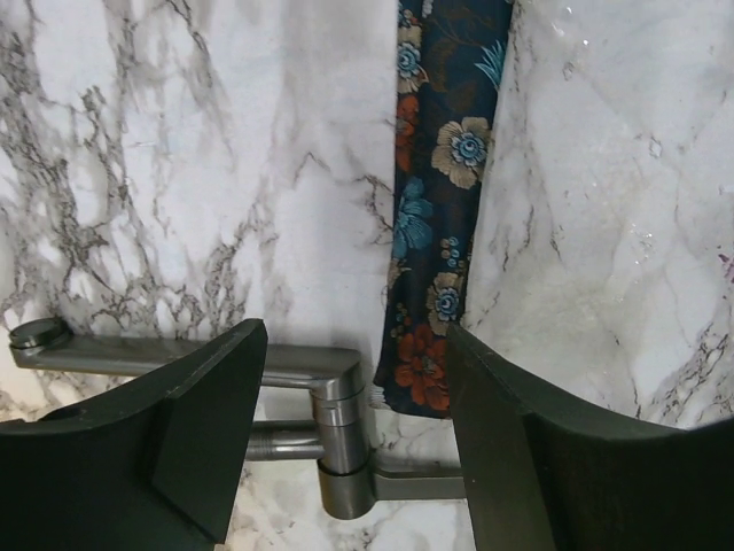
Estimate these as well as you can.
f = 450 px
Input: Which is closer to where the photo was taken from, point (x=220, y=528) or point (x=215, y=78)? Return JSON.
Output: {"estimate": "point (x=220, y=528)"}
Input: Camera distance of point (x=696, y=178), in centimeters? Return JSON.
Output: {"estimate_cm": 16.7}
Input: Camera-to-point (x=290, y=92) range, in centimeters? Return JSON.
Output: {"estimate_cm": 18.4}
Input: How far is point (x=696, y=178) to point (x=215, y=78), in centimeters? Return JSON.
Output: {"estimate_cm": 19.5}
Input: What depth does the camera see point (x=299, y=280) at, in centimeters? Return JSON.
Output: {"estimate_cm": 21.6}
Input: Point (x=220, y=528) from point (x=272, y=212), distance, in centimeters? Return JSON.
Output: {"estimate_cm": 13.4}
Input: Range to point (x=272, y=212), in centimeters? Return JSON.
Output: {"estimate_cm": 20.6}
